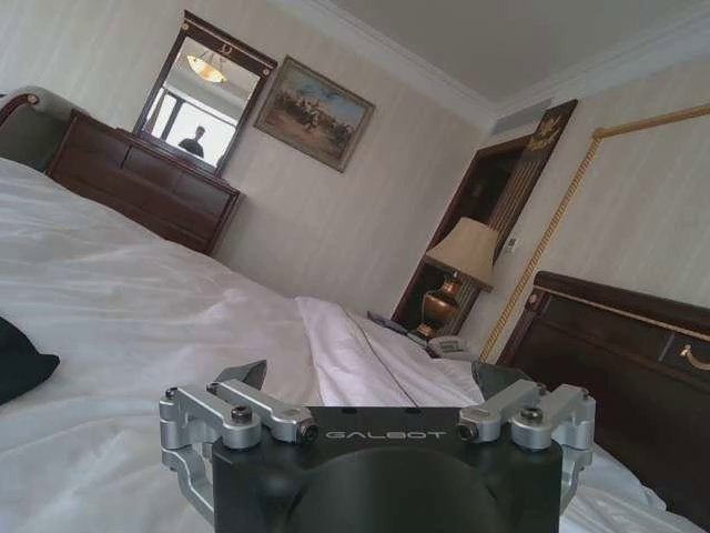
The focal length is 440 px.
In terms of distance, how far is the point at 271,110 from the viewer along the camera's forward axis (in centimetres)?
341.1

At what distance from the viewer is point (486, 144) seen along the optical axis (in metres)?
3.609

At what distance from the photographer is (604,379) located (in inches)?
59.51

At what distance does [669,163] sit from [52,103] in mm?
3235

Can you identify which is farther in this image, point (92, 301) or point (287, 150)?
point (287, 150)

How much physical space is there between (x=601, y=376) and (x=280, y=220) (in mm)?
2615

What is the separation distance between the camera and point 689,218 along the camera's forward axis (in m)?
1.512

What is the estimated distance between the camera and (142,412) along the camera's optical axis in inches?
19.58

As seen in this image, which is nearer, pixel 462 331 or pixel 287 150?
pixel 462 331

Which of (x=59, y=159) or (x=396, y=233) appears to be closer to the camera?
(x=59, y=159)

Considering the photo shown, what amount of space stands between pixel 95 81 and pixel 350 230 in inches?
86.81

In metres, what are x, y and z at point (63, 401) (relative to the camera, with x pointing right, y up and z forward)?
(-0.305, -0.140, 0.458)

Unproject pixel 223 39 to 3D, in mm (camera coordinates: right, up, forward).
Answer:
(-945, 1719, 3219)

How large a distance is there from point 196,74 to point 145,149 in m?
0.805

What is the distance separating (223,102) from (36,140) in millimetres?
1266

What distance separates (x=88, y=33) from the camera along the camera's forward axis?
123.19 inches

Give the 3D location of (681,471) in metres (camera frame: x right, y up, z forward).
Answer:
(0.897, -0.546, 1.170)

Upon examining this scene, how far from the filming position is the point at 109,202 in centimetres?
285.4

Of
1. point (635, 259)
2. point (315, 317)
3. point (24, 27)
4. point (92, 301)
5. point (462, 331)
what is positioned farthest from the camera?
point (24, 27)

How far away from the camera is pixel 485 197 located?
3411mm

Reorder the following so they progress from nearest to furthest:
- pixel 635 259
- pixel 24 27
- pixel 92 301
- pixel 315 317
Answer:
pixel 92 301 < pixel 315 317 < pixel 635 259 < pixel 24 27

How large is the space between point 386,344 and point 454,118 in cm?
296.2

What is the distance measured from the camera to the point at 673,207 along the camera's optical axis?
1596 millimetres
